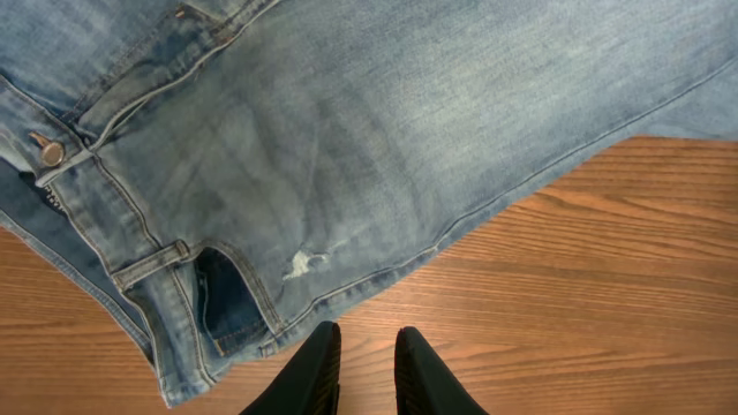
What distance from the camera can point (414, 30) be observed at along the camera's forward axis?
25.6 cm

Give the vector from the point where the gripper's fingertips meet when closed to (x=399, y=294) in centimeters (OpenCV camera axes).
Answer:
(2.7, 4.3, 24.0)

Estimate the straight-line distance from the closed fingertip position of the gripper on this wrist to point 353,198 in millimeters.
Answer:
199

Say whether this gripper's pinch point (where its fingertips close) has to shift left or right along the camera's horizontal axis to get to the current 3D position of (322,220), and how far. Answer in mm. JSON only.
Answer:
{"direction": "left", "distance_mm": 36}

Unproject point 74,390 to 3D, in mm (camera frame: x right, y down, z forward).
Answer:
(-270, 166, 339)

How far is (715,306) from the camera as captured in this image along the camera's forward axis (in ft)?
1.235

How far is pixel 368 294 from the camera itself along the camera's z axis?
322 millimetres

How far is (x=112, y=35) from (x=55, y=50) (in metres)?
0.038

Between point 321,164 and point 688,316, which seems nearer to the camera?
point 321,164

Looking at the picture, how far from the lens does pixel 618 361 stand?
39.2cm

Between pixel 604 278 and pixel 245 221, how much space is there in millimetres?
328

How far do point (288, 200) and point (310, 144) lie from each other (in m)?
0.046

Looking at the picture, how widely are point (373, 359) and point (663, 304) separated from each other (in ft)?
0.964

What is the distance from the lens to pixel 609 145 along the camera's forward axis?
0.977 feet

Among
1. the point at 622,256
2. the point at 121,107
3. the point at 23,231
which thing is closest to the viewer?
the point at 121,107

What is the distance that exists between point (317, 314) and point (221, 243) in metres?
0.099

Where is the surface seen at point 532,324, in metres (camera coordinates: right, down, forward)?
(0.158, 0.113, 0.363)

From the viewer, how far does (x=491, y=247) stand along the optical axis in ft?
1.070

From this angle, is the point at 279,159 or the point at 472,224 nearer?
the point at 279,159

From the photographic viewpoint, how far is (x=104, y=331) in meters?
0.320

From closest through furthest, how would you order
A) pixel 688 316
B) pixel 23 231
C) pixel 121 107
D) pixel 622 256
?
pixel 121 107, pixel 23 231, pixel 622 256, pixel 688 316

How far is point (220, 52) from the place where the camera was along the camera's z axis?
0.824 ft

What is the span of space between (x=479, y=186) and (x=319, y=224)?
13.1cm

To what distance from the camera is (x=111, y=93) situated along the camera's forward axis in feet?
0.828

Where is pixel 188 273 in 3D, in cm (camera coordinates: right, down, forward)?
(-14.3, 5.1, 29.3)

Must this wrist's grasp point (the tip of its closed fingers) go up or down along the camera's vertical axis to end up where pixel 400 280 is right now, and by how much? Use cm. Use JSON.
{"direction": "down", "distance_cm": 2.9}
